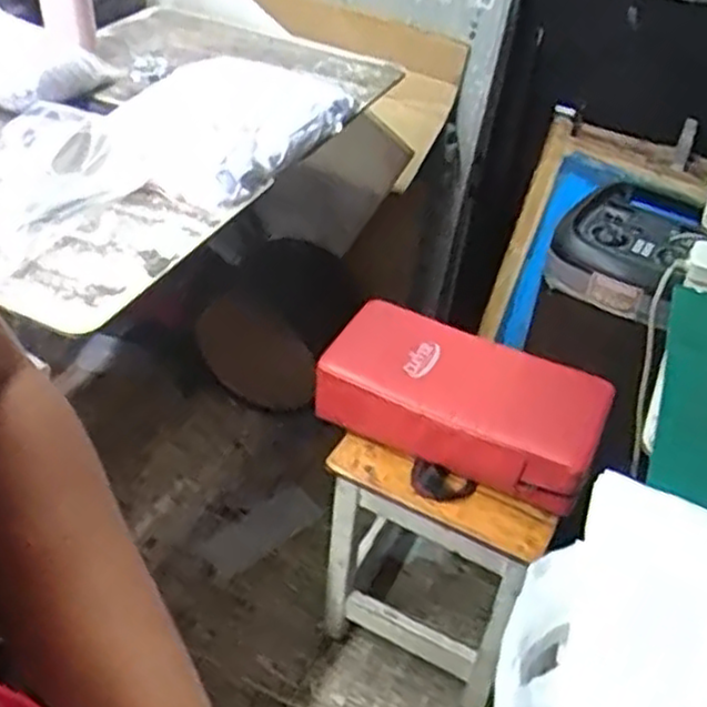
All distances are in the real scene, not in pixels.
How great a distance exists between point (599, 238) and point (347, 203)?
21.99 inches

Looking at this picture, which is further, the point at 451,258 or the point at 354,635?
the point at 451,258

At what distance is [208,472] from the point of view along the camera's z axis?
1.763 m

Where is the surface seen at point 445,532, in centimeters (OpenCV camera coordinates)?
(12.7, 24.6, 113.7)

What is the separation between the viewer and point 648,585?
616mm

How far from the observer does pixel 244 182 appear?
1.067 metres

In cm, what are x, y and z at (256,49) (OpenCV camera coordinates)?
(-17.2, -54.1, 143.1)

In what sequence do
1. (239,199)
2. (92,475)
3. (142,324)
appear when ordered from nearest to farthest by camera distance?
(92,475) < (239,199) < (142,324)

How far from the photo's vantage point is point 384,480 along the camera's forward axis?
46.24 inches

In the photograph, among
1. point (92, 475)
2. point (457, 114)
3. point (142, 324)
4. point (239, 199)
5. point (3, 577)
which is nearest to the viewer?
point (3, 577)

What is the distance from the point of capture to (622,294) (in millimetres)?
1175

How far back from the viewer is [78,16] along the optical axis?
1.280 m

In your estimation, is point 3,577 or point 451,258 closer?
point 3,577

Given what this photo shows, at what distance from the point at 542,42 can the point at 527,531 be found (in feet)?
3.453

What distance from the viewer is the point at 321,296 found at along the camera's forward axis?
1724 mm

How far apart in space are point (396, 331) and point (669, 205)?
46.6cm

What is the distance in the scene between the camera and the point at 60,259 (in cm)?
96.7

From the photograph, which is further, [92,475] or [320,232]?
[320,232]

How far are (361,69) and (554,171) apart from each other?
0.516 meters

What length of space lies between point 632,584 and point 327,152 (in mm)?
1110

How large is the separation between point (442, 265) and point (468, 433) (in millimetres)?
913

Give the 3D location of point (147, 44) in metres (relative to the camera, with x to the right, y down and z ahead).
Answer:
(-0.340, -0.507, 1.324)

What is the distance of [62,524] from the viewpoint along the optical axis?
37.3 cm
